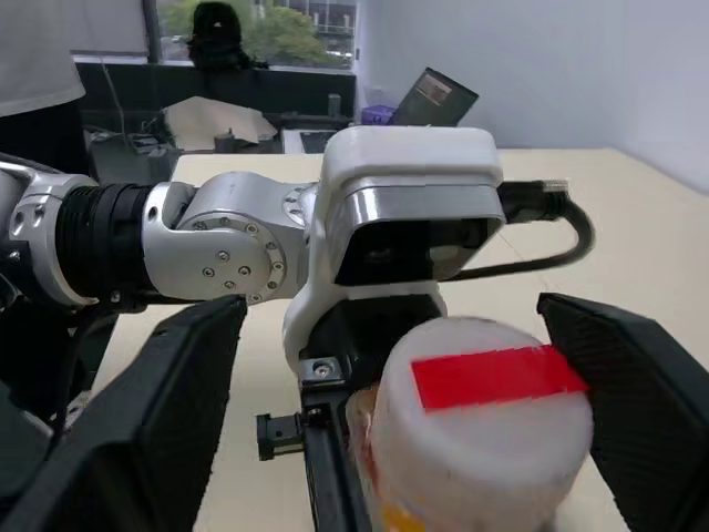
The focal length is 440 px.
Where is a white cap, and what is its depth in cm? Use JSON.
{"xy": [475, 416], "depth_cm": 7.7}
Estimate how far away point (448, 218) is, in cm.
10.0
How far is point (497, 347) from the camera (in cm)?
8.8
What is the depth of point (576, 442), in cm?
7.7
